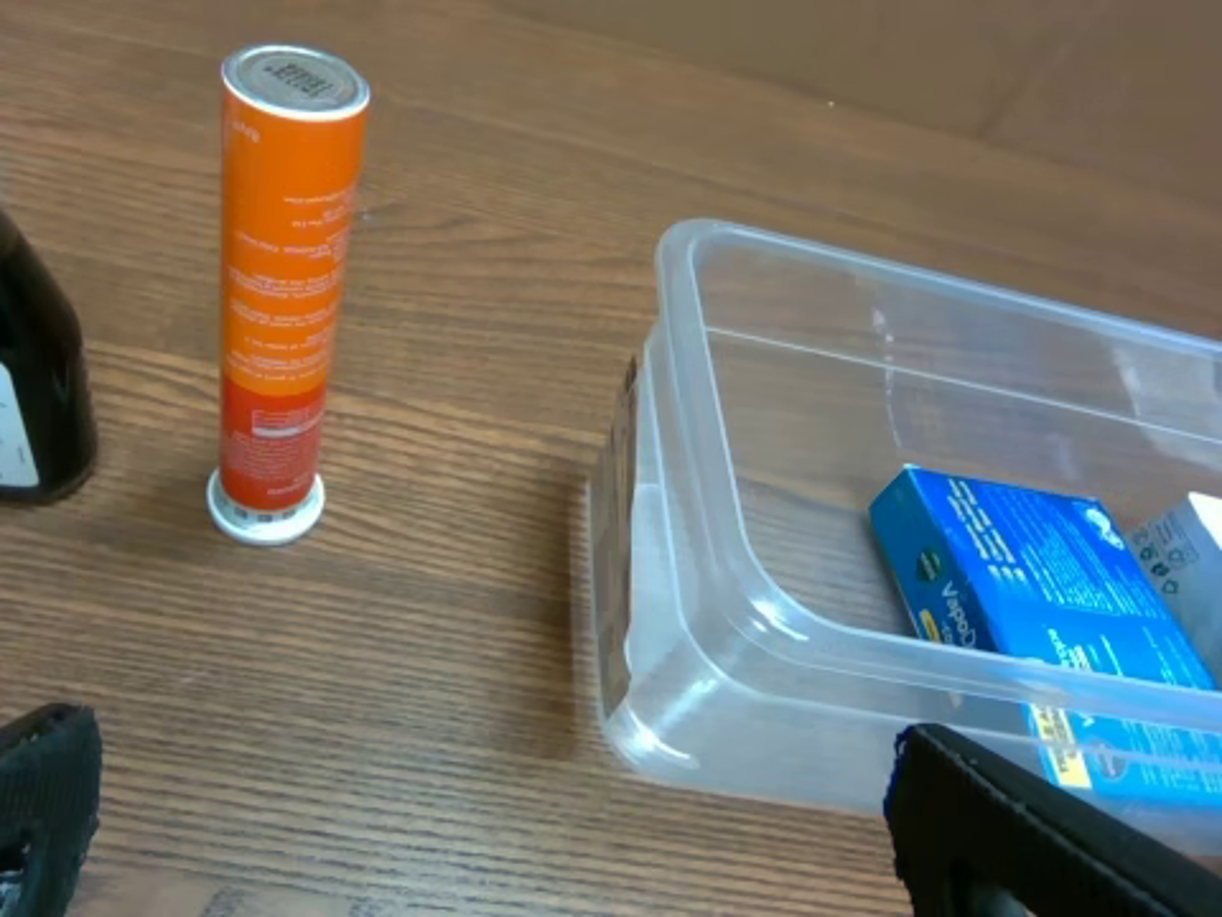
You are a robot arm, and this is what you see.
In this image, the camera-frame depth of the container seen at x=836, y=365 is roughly 257 millimeters.
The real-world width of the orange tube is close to 25 millimeters.
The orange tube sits 150 millimeters from the camera.
